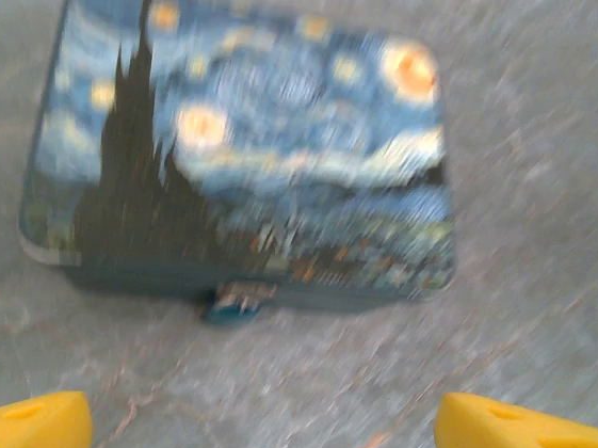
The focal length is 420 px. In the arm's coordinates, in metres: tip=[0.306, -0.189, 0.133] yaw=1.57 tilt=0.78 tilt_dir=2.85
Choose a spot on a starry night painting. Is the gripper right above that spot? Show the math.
Starry night painting: at (235, 136)
Where the gripper would land: (197, 395)
Error right in the picture: about 0.003 m
Error up in the picture: about 0.103 m
Picture right, in the arm's axes = (cos(yaw), sin(yaw)) = (cos(1.57), sin(1.57)) = (0.001, 1.000)
Picture up, in the arm's axes = (-sin(yaw), cos(yaw)) = (-1.000, 0.001)
Move = error right * picture right + error up * picture up = 0.003 * (0.001, 1.000) + 0.103 * (-1.000, 0.001) = (-0.103, 0.003) m
New position = tip + move = (0.306, -0.189) + (-0.103, 0.003) = (0.203, -0.186) m
Distance to move = sqrt((-0.103)^2 + 0.003^2) = 0.103 m
Lined up (within 0.02 m)? 0.103 >= 0.02, so no
